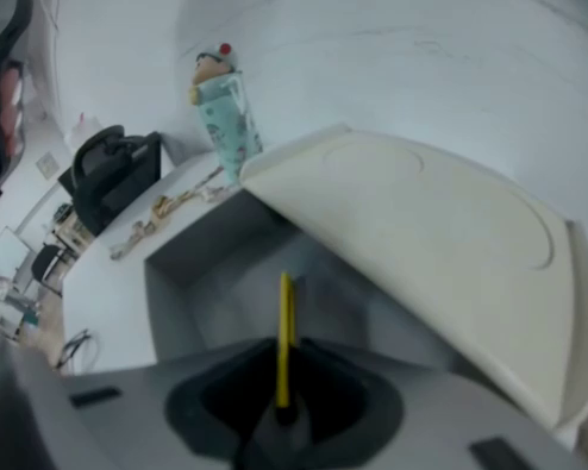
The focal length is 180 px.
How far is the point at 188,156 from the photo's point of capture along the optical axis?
65.0cm

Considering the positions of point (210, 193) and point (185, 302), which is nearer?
point (185, 302)

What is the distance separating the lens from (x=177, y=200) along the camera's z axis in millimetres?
315

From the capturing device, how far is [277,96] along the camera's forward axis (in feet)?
1.148

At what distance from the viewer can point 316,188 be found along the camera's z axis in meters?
0.114

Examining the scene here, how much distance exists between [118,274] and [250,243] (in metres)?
0.255

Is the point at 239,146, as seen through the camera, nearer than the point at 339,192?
No

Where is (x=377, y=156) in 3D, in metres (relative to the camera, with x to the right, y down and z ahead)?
(0.066, -0.062, 0.131)

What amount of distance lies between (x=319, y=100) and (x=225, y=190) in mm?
261

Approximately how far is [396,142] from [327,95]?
9.80 inches

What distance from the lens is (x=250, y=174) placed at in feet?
0.481

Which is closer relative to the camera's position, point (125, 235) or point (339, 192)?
point (339, 192)

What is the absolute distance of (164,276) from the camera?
0.135 m

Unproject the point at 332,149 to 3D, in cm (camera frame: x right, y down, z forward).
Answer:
(3.5, -7.7, 15.3)

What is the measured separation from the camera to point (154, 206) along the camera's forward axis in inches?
11.60

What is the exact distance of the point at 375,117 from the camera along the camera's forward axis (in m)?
0.295

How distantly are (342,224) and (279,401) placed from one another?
99 mm

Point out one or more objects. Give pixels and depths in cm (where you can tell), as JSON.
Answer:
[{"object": "open box", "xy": [192, 268], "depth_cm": 15.0}, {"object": "thin yellow stick", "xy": [283, 339]}]
